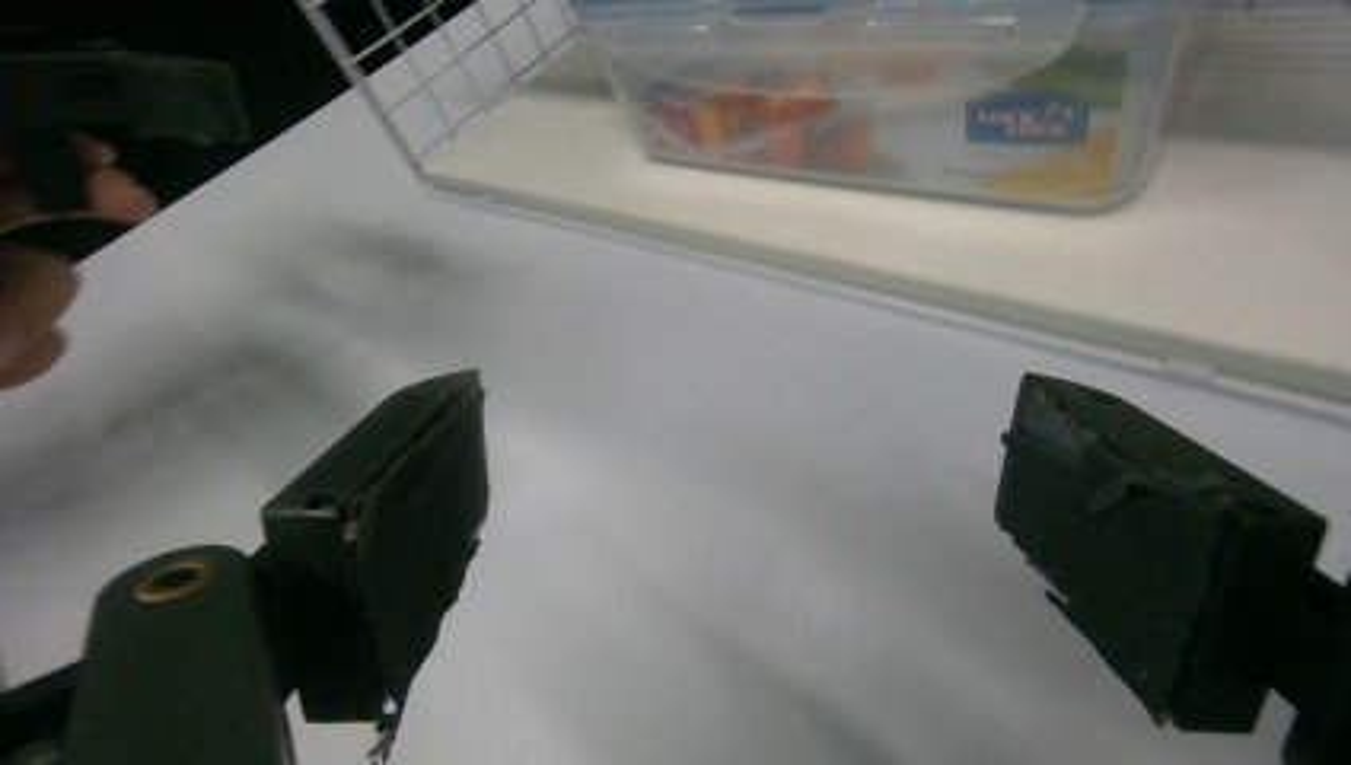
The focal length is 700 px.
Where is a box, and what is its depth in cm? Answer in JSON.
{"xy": [973, 100], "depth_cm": 18.4}
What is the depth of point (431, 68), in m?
0.494
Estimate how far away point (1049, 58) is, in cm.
16.5
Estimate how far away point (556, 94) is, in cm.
36.6
